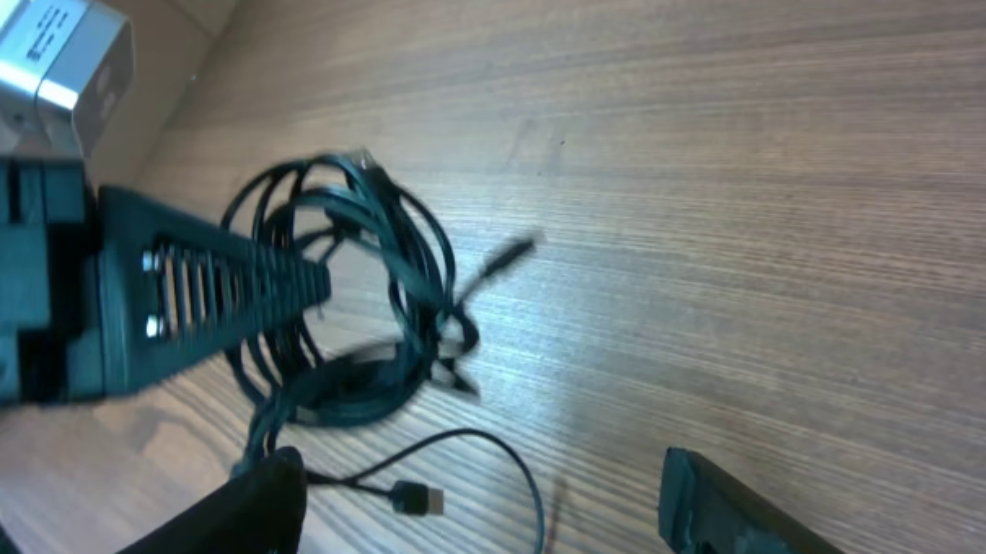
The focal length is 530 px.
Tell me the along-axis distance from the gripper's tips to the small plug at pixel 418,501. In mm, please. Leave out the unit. 176
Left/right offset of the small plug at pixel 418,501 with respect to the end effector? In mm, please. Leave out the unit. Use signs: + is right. -47
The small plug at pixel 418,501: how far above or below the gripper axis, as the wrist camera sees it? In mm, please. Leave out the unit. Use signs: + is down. 197
